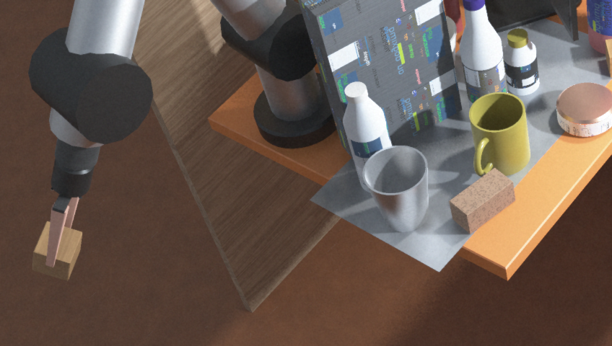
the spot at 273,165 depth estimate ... 224 cm.
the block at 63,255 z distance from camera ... 156 cm.
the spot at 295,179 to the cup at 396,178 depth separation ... 72 cm.
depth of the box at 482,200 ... 153 cm.
